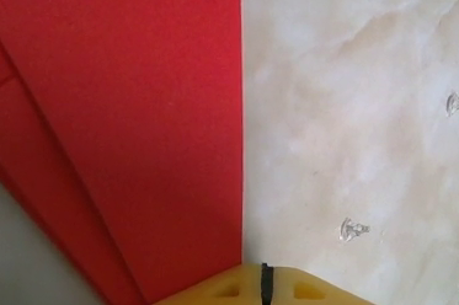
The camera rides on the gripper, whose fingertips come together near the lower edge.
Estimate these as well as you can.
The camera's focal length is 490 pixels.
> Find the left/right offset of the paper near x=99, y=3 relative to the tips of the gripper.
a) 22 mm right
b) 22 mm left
b)
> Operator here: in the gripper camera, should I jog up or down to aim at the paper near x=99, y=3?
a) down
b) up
b)
